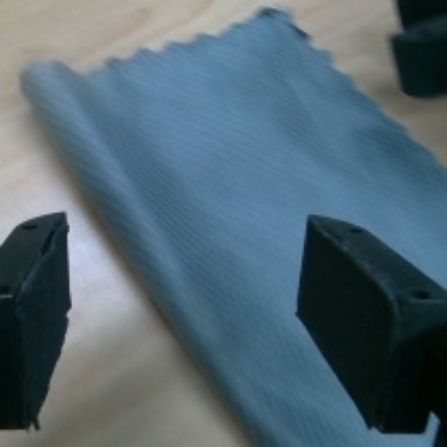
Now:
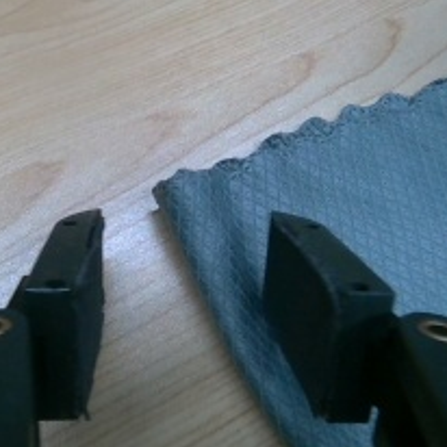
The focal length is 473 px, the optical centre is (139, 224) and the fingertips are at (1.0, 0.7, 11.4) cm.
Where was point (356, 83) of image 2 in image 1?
[180, 28]
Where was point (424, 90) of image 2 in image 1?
[227, 31]
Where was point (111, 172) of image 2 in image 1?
out of view
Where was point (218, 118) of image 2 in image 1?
[73, 51]
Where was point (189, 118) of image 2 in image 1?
[51, 52]
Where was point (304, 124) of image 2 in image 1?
[136, 53]
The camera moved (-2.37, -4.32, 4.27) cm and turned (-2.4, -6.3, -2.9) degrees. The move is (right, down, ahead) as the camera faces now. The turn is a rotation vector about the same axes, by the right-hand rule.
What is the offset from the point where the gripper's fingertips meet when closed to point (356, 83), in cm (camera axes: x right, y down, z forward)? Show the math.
Match in image 1: (180, 28)
Lens distortion: small
With the camera's turn undone = (180, 28) rotated by (2.4, 6.3, 2.9) degrees = (245, 5)
Disparity in x = 245 - 356 = -111 px
Pixels from centre = 245 - 139 = 106 px
Depth = (focal length * move right - pixels from centre * move ahead) / disparity = (473 * (-2.37) - 106 * 4.27) / (-111) = (-1121.01 - 452.62) / (-111) = -1573.63 / (-111) = 14.2 cm
Right of the camera = (x - centre x) * depth / focal length = (356 - 139) * 14.2 / 473 = 6.5 cm
Down from the camera = (y - centre y) * depth / focal length = (83 - 224) * 14.2 / 473 = -4.2 cm
Offset = (right, down, depth) - fingertips = (6.5, -4.2, 14.2) - (1.0, 0.7, 11.4) = (5.5, -4.9, 2.8) cm
Between the fingers? no
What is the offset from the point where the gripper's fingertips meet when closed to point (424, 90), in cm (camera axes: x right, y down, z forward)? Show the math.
Match in image 1: (227, 31)
Lens distortion: small
With the camera's turn undone = (227, 31) rotated by (2.4, 6.3, 2.9) degrees = (295, 8)
Disparity in x = 295 - 424 = -129 px
Pixels from centre = 295 - 139 = 156 px
Depth = (focal length * move right - pixels from centre * move ahead) / disparity = (473 * (-2.37) - 156 * 4.27) / (-129) = (-1121.01 - 666.12) / (-129) = -1787.13 / (-129) = 13.9 cm
Right of the camera = (x - centre x) * depth / focal length = (424 - 139) * 13.9 / 473 = 8.4 cm
Down from the camera = (y - centre y) * depth / focal length = (90 - 224) * 13.9 / 473 = -3.9 cm
Offset = (right, down, depth) - fingertips = (8.4, -3.9, 13.9) - (1.0, 0.7, 11.4) = (7.4, -4.6, 2.5) cm
Between the fingers? no
